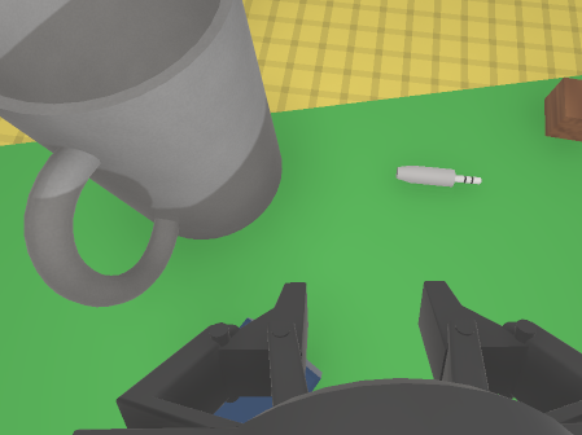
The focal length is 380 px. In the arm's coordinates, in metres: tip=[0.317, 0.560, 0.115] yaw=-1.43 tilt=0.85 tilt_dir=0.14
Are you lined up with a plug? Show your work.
Plug: pixel (433, 176)
Going straight down, the gripper lands at: (352, 316)
Gap right in the image ≈ 0.042 m
Gap up in the image ≈ 0.065 m
Image right, in the arm's axes = (cos(yaw), sin(yaw)) = (cos(-1.43), sin(-1.43)) = (0.140, -0.990)
Image up, in the arm's axes = (-sin(yaw), cos(yaw)) = (0.990, 0.140)
Move = gap right · image right + gap up · image up = 0.042 · (0.140, -0.990) + 0.065 · (0.990, 0.140) = (0.070, -0.032) m
Goal = tip + move = (0.317, 0.560) + (0.070, -0.032) = (0.387, 0.528) m
Length of the move = √(0.070² + (-0.032)²) = 0.077 m
Lined up (within 0.02 m)? 0.077 ≥ 0.02, so no
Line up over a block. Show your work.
Block: pixel (576, 110)
Going straight down, the gripper lands at: (352, 316)
Gap right in the image ≈ 0.112 m
Gap up in the image ≈ 0.095 m
Image right, in the arm's axes = (cos(yaw), sin(yaw)) = (cos(-1.43), sin(-1.43)) = (0.140, -0.990)
Image up, in the arm's axes = (-sin(yaw), cos(yaw)) = (0.990, 0.140)
Move = gap right · image right + gap up · image up = 0.112 · (0.140, -0.990) + 0.095 · (0.990, 0.140) = (0.110, -0.098) m
Goal = tip + move = (0.317, 0.560) + (0.110, -0.098) = (0.427, 0.462) m
Length of the move = √(0.110² + (-0.098)²) = 0.147 m
Already lined up (within 0.02 m)? 0.147 ≥ 0.02, so no
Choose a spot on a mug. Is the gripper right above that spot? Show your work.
Mug: pixel (148, 132)
Going straight down, the gripper lands at: (352, 316)
Gap right in the image ≈ -0.056 m
Gap up in the image ≈ 0.039 m
Image right, in the arm's axes = (cos(yaw), sin(yaw)) = (cos(-1.43), sin(-1.43)) = (0.140, -0.990)
Image up, in the arm's axes = (-sin(yaw), cos(yaw)) = (0.990, 0.140)
Move = gap right · image right + gap up · image up = -0.056 · (0.140, -0.990) + 0.039 · (0.990, 0.140) = (0.031, 0.061) m
Goal = tip + move = (0.317, 0.560) + (0.031, 0.061) = (0.348, 0.621) m
Length of the move = √(0.031² + 0.061²) = 0.068 m
Lined up (within 0.02 m)? 0.068 ≥ 0.02, so no
